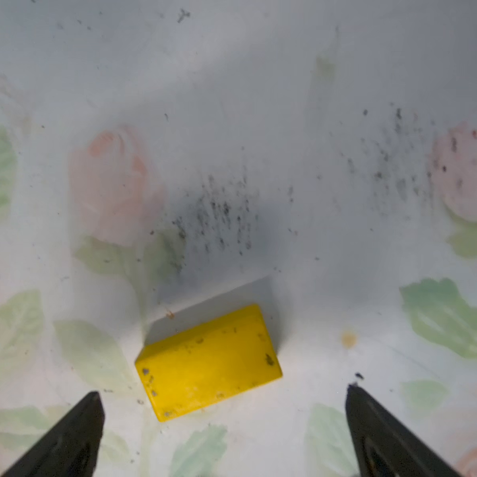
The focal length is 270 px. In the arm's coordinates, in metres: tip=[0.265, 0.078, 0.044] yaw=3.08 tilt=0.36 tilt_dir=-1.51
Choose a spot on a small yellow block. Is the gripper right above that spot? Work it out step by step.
Small yellow block: at (208, 363)
Spot straight below the gripper: (219, 365)
Offset right in the image ~ -0.005 m
Offset up in the image ~ 0.001 m
Image right, in the arm's axes = (cos(yaw), sin(yaw)) = (cos(3.08), sin(3.08)) = (-0.998, 0.062)
Image up, in the arm's axes = (-sin(yaw), cos(yaw)) = (-0.062, -0.998)
Move = offset right * image right + offset up * image up = -0.005 * (-0.998, 0.062) + 0.001 * (-0.062, -0.998) = (0.005, -0.001) m
New position = tip + move = (0.265, 0.078) + (0.005, -0.001) = (0.270, 0.077) m
Distance to move = sqrt(0.005**2 + (-0.001)**2) = 0.005 m
Lined up (within 0.02 m)? 0.005 < 0.02, so yes
